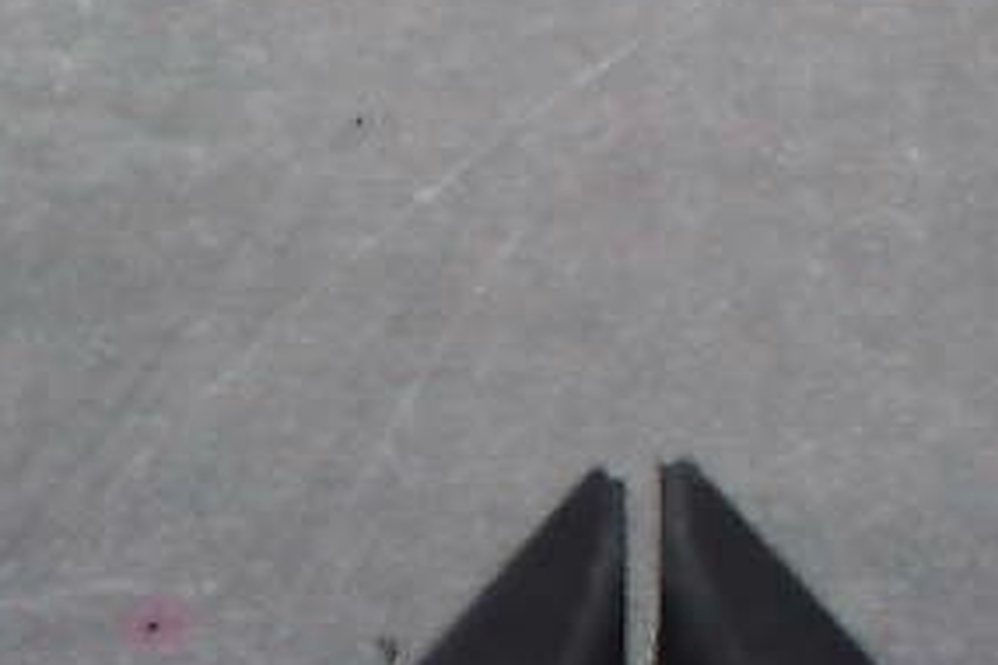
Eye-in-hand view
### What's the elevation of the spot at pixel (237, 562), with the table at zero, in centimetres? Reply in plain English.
Its height is 0.0 cm.

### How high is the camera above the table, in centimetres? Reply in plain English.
It's 20.5 cm up.

